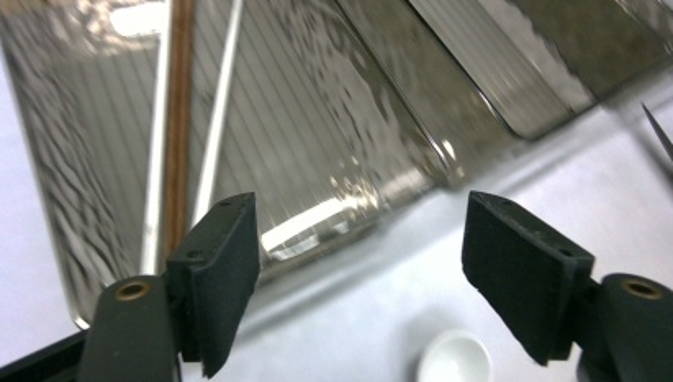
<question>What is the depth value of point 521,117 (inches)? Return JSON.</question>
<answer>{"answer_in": 11.2}</answer>
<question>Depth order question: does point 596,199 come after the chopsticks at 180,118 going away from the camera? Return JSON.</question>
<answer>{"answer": true}</answer>
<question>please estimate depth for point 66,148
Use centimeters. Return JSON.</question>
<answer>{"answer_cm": 16.5}</answer>
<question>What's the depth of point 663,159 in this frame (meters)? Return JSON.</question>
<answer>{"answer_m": 0.298}</answer>
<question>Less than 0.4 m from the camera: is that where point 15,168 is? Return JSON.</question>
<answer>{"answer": true}</answer>
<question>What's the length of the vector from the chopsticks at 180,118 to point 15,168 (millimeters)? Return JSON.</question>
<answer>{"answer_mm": 94}</answer>
